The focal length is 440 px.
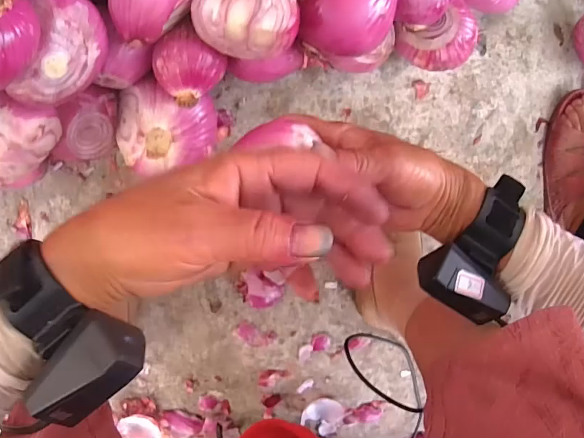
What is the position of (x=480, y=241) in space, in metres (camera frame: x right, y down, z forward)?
(0.129, 0.013, 0.283)

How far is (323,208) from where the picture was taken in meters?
0.22

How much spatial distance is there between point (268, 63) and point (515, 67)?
1.058 ft

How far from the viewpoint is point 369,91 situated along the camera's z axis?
464mm

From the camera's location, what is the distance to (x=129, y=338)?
187 mm

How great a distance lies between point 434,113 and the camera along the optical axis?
48.1 centimetres

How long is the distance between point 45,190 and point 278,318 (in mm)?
319

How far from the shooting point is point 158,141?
0.38 meters

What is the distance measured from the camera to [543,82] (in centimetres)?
48.2

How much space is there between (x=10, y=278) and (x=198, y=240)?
0.10 meters

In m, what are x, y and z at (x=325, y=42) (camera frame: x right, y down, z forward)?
(0.028, -0.139, 0.326)

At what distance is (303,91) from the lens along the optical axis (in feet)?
1.49

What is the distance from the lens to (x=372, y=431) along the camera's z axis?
0.63 metres

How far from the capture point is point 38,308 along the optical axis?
186 mm

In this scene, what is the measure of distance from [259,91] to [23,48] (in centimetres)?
26.3

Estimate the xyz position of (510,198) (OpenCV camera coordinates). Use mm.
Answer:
(156, -18, 289)
